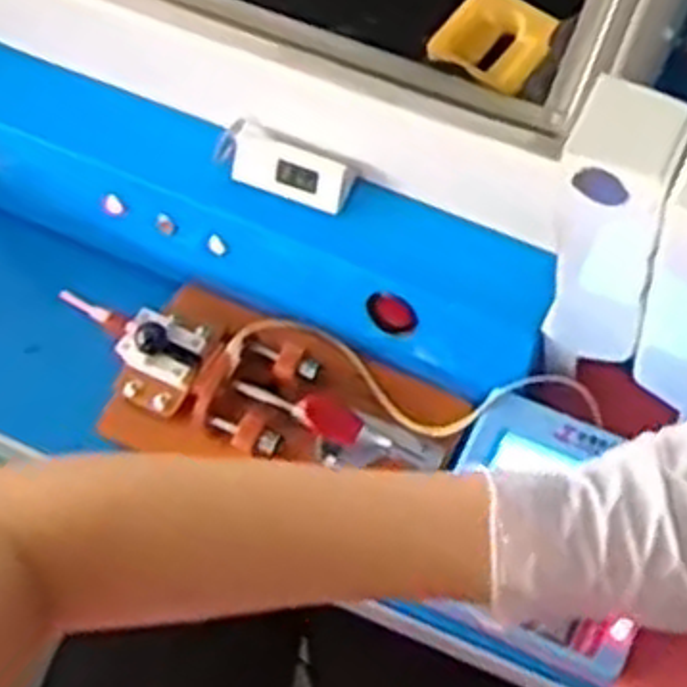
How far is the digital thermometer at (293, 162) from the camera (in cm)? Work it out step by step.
Edge pixels: (231, 145), (350, 194)
True span ~ 6.1 cm
Span in pixels = sqrt((350 - 231)**2 + (194 - 145)**2) = 129 px
Focal length ~ 1210 px
Distance = focal length * true span / span in pixels = 1210 * 6.1 / 129 = 57.2 cm
